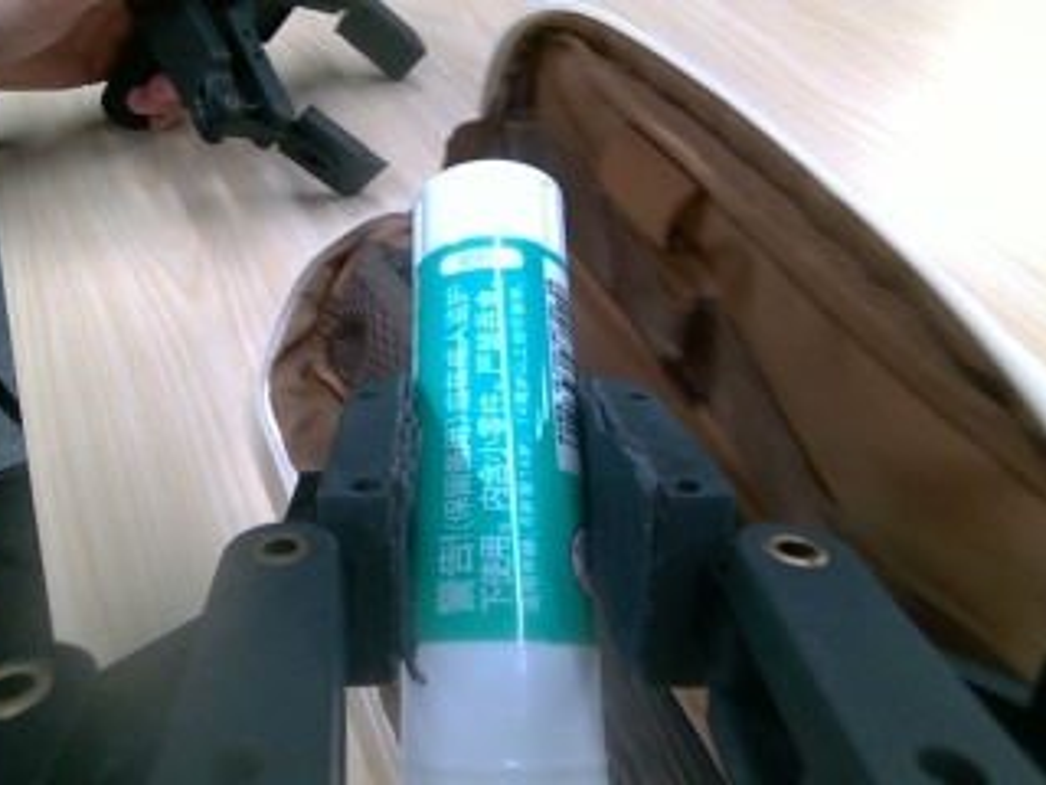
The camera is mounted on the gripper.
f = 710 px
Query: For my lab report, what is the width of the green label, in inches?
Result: 0.8
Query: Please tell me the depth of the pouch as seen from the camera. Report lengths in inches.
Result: 5.8
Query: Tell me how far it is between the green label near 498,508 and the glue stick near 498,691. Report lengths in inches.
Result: 0.8
